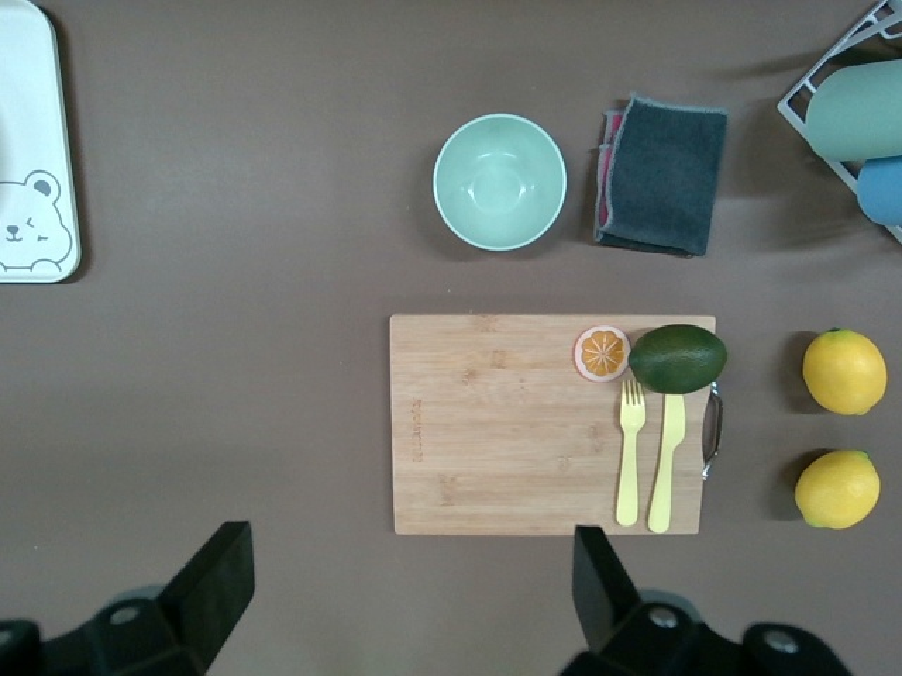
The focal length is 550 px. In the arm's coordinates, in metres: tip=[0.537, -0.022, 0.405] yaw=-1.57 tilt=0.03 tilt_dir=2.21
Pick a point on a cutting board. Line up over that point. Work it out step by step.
Cutting board: at (505, 440)
Where the gripper would land: (448, 348)
Error right in the picture: about 0.058 m
Error up in the picture: about -0.098 m
Picture right, in the arm's axes = (cos(yaw), sin(yaw)) = (cos(-1.57), sin(-1.57)) = (0.001, -1.000)
Picture up, in the arm's axes = (-sin(yaw), cos(yaw)) = (1.000, 0.001)
Move = error right * picture right + error up * picture up = 0.058 * (0.001, -1.000) + (-0.098) * (1.000, 0.001) = (-0.098, -0.058) m
New position = tip + move = (0.537, -0.022) + (-0.098, -0.058) = (0.439, -0.080) m
Distance to move = sqrt((-0.098)^2 + (-0.058)^2) = 0.114 m
Lined up before moving (within 0.02 m)? 0.114 >= 0.02, so no
